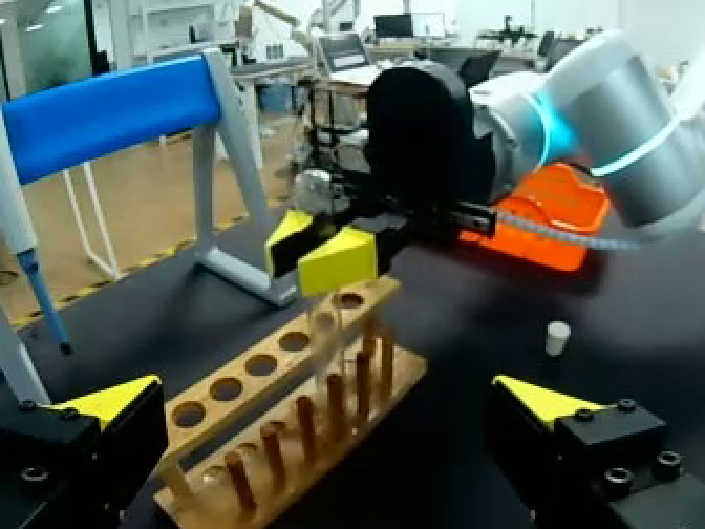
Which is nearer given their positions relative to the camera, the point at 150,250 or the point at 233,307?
the point at 233,307

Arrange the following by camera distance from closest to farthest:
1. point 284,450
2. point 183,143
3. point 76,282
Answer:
point 284,450 → point 76,282 → point 183,143

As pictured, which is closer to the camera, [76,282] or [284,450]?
[284,450]

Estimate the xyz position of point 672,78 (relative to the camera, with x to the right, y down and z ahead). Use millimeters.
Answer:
(2649, -1417, 2711)

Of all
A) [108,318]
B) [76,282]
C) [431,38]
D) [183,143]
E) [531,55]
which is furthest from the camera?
[431,38]

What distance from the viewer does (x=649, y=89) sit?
0.297m

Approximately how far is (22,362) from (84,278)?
205.4cm

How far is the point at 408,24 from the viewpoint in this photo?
5.358 meters

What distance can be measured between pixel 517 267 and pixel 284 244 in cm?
38.4

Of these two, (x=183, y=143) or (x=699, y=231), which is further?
(x=183, y=143)

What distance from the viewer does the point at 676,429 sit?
0.290 metres

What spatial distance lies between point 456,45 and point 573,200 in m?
5.055

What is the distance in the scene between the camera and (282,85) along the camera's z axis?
493.0 cm

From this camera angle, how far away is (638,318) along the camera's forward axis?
16.69 inches

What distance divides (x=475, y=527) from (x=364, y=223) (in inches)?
8.47

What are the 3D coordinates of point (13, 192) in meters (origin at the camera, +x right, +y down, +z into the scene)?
(-0.238, -0.045, 0.245)

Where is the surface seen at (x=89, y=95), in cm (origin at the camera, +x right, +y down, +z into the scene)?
(-21.9, -13.7, 30.5)

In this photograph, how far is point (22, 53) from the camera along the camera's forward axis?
389.0cm

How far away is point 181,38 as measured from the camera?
164.32 inches

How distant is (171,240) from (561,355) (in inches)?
89.98

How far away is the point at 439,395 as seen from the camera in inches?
14.39

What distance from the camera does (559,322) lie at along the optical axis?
1.426ft

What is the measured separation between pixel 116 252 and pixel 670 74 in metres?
4.328
